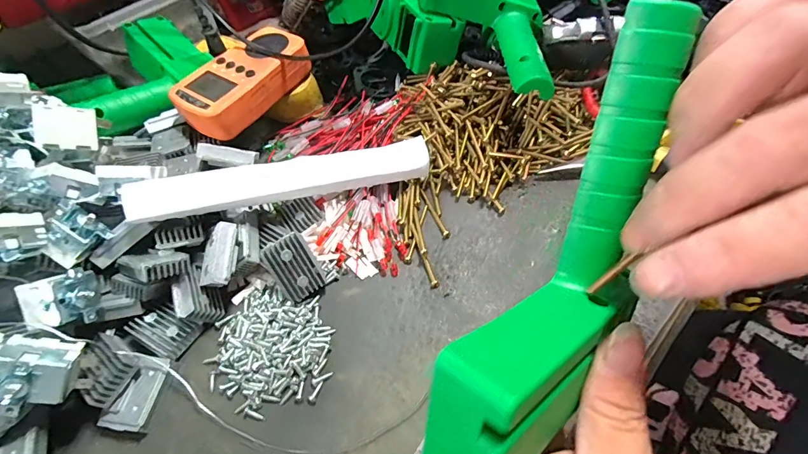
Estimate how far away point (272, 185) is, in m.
0.287
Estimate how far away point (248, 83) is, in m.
0.345
